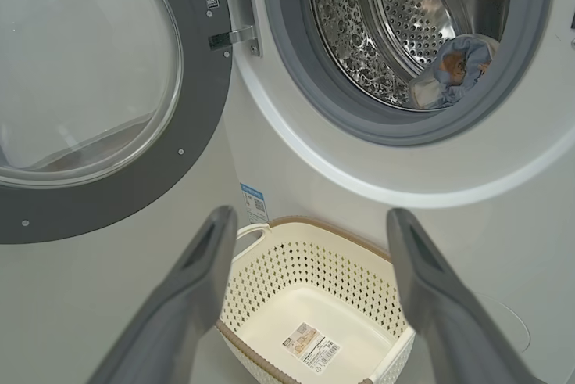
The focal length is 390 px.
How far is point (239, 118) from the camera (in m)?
0.615
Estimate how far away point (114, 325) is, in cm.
65.8
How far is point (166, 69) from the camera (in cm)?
46.2
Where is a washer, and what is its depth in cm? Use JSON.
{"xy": [24, 69], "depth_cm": 36.9}
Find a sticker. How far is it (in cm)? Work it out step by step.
Location: (308, 345)
Edges: (293, 332), (330, 361)
Apparent span = sqrt((330 - 293)^2 + (361 - 332)^2) = 47 px
True span ≈ 7.2 cm
Distance = focal length * true span / apparent span = 390 * 7.2 / 47 = 59.7 cm
